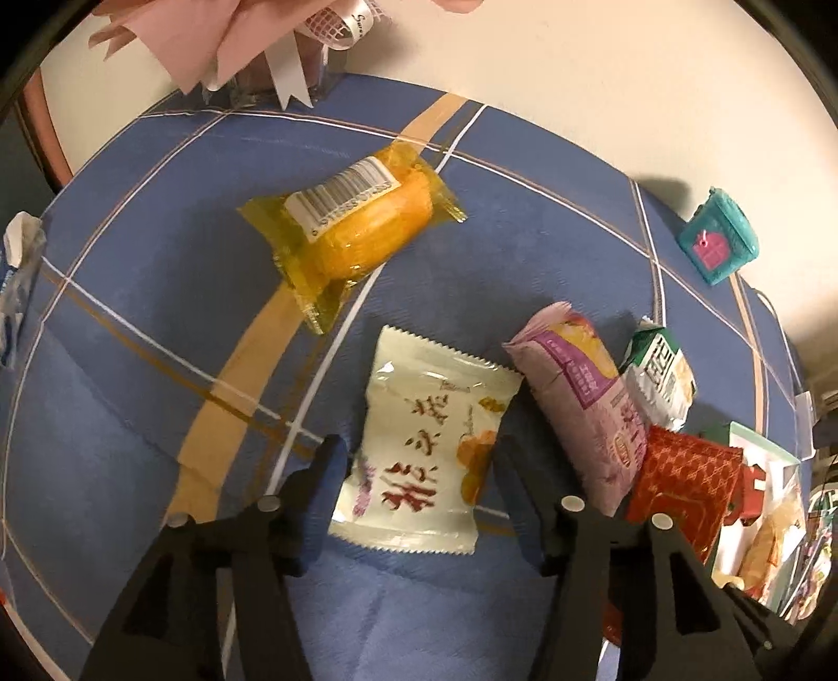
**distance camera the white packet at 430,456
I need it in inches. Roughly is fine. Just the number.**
4

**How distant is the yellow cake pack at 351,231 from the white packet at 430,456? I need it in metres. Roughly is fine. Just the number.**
0.10

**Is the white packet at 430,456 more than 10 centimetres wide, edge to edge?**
Nope

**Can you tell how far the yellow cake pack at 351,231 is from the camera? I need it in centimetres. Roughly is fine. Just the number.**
13

